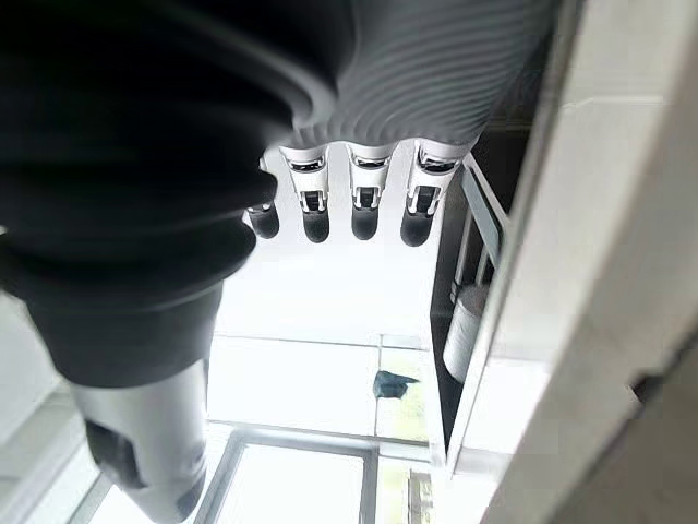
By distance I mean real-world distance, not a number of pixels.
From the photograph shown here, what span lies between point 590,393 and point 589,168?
0.14m

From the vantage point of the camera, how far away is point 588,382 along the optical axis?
21.9 centimetres

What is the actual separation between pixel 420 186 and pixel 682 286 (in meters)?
0.14

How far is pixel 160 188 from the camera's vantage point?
5.1 centimetres

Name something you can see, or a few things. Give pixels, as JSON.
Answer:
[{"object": "cup", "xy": [466, 331]}]

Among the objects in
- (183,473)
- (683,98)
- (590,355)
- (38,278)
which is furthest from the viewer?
(590,355)

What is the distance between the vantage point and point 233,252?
6.5 cm

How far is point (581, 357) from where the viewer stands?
22.6 cm

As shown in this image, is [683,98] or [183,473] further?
[683,98]

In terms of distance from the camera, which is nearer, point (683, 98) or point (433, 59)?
point (433, 59)

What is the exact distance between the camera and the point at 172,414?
6.7cm

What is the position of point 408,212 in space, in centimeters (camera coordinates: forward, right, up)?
(17.7, 4.0, 3.5)

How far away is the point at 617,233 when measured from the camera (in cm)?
19.9

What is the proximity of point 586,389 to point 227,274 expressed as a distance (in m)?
0.25

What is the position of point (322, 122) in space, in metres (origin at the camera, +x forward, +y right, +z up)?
(0.084, -0.002, 0.038)

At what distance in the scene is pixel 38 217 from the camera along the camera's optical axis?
1.94 inches

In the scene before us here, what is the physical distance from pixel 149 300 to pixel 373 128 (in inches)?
2.81

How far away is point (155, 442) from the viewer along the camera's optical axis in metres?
0.07
